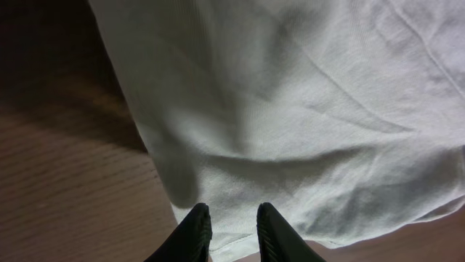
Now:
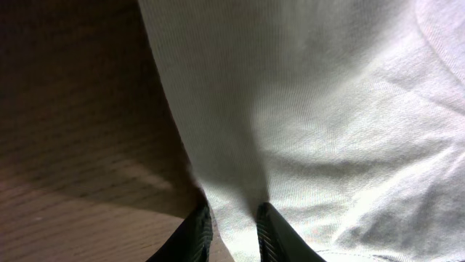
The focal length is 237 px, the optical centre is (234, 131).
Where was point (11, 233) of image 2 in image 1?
[21, 217]
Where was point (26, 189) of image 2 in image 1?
[33, 181]
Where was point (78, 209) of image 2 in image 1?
[75, 197]
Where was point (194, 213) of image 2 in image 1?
on the gripper
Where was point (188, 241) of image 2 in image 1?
on the gripper
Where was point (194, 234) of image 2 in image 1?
on the gripper
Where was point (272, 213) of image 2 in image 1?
on the gripper
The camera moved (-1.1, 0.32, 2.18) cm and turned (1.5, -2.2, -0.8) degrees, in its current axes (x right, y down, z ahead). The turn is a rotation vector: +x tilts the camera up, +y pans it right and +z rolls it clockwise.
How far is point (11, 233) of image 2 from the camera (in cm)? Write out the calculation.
Same point in image 1: (21, 217)
Lens distortion: small
Corrected for the turn = (21, 217) rotated by (-1.5, 2.2, 0.8) degrees = (34, 218)
Disparity in x = 34 - 11 = 23 px
Pixels from centre = 34 - 234 = -200 px
Depth = (focal length * move right - pixels from centre * move ahead) / disparity = (237 * (-1.1) - (-200) * 2.18) / 23 = (-260.7 - (-436)) / 23 = 175.3 / 23 = 7.6 cm
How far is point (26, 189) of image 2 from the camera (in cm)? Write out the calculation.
Same point in image 1: (33, 181)
Lens distortion: small
Corrected for the turn = (33, 181) rotated by (-1.5, 2.2, 0.8) degrees = (46, 183)
Disparity in x = 46 - 26 = 20 px
Pixels from centre = 46 - 234 = -188 px
Depth = (focal length * move right - pixels from centre * move ahead) / disparity = (237 * (-1.1) - (-188) * 2.18) / 20 = (-260.7 - (-409.84)) / 20 = 149.14 / 20 = 7.5 cm
